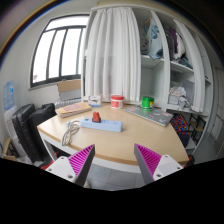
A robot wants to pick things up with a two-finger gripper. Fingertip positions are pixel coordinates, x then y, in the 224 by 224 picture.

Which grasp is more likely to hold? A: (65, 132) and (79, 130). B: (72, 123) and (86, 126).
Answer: A

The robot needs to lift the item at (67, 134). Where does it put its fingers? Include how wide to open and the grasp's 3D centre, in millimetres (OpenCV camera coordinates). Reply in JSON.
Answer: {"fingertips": [[62, 133], [77, 132]], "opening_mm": 65, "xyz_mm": [-176, 87, 326]}

